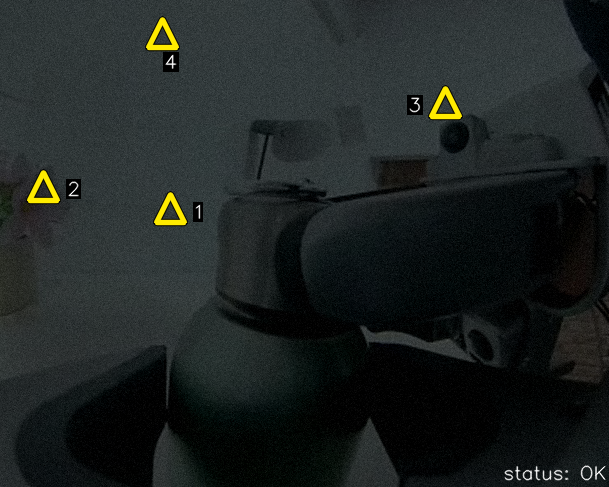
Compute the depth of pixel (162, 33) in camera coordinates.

40.8 centimeters.

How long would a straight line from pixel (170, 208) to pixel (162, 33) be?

42.9 centimeters.

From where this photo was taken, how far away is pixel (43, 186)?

14.1 centimeters.

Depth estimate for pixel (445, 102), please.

119.0 centimeters.

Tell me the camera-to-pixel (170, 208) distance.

52.0 centimeters.

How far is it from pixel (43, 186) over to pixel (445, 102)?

162.9 centimeters.

